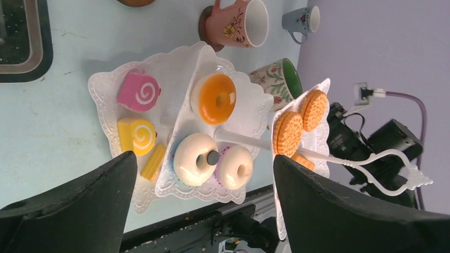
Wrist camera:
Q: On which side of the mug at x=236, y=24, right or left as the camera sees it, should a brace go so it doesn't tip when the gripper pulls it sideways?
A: left
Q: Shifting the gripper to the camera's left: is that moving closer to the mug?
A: no
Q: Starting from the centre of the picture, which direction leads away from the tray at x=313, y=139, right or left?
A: left
